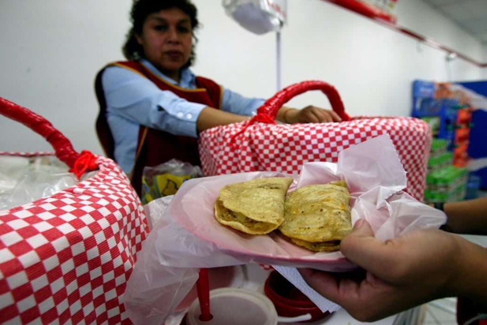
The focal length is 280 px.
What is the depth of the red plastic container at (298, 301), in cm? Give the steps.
Opposite edges: (268, 275), (323, 319)
True size ~ 13.2 cm
Size in the image = sqrt((323 - 268)**2 + (319 - 275)**2) = 70 px
Depth = focal length * true size / size in the image = 280 * 13.2 / 70 = 52.8 cm
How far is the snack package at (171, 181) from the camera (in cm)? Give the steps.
Opposite edges: (141, 190), (201, 169)
True size ~ 17.1 cm
Size in the image = sqrt((201 - 141)**2 + (190 - 169)**2) = 64 px
Depth = focal length * true size / size in the image = 280 * 17.1 / 64 = 74.8 cm
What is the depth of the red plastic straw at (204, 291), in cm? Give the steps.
Opposite edges: (201, 268), (206, 321)
True size ~ 8.3 cm
Size in the image = sqrt((206 - 201)**2 + (321 - 268)**2) = 53 px
Depth = focal length * true size / size in the image = 280 * 8.3 / 53 = 43.8 cm
